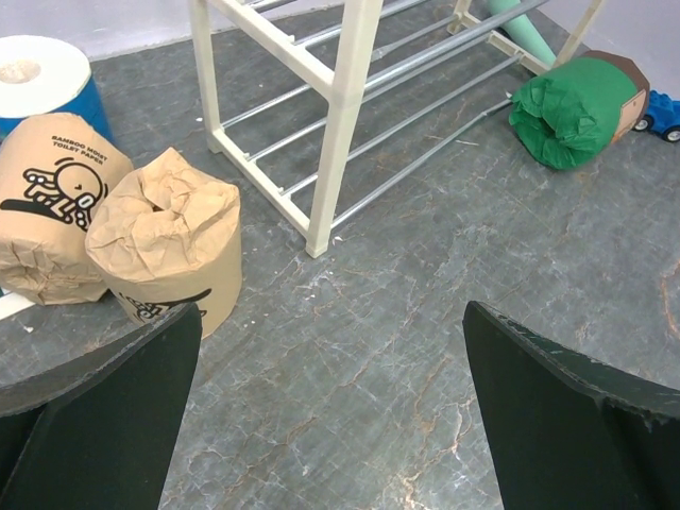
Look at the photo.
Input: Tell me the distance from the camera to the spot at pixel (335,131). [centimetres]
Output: 32.1 cm
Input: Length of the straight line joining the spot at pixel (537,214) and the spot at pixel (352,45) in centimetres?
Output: 35.6 cm
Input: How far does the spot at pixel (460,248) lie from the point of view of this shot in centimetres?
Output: 49.0 cm
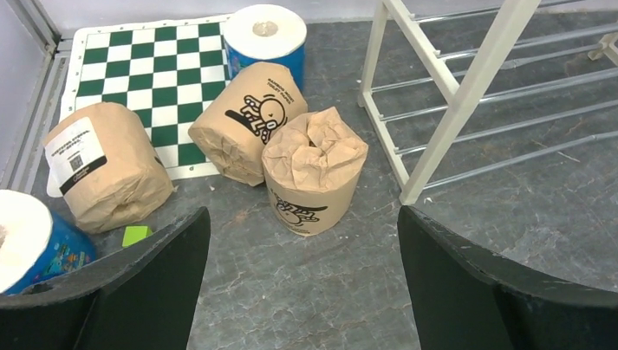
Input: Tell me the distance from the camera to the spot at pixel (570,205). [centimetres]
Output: 49.9 cm
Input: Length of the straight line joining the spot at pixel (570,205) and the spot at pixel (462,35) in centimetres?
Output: 34.9 cm
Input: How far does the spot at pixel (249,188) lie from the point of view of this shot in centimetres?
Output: 49.5 cm
